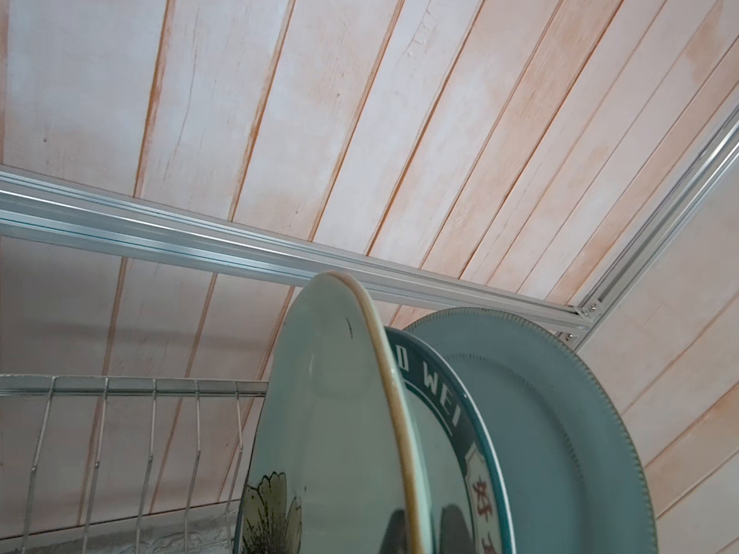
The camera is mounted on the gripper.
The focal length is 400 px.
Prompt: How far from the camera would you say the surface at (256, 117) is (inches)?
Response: Roughly 13.2 in.

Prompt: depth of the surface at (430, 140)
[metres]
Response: Maybe 0.393 m.

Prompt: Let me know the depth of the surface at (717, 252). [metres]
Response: I'd say 0.502 m.

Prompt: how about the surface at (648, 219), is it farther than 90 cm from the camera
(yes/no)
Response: no

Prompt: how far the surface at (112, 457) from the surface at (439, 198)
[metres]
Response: About 0.444 m apart.

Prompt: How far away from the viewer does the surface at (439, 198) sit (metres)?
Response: Looks like 0.432 m.

